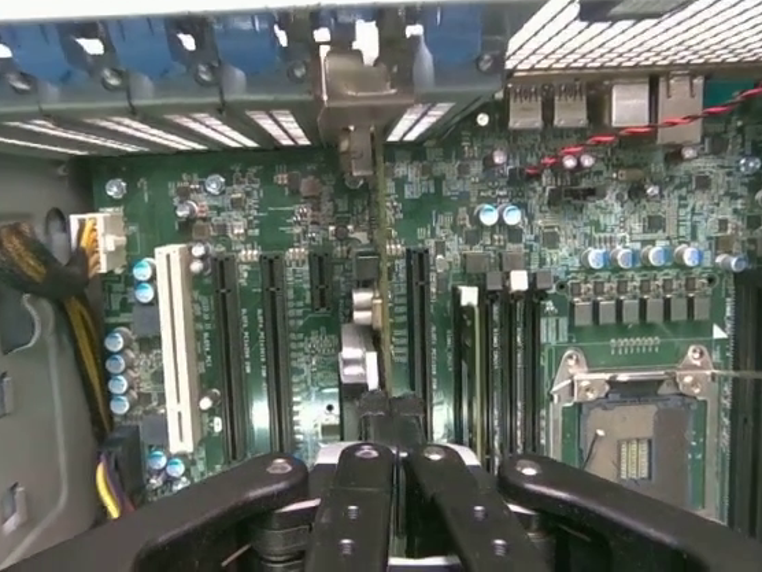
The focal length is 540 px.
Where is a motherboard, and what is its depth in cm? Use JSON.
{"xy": [552, 305], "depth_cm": 23.4}
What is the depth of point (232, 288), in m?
0.227
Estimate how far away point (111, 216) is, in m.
0.216
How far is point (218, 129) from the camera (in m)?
0.163
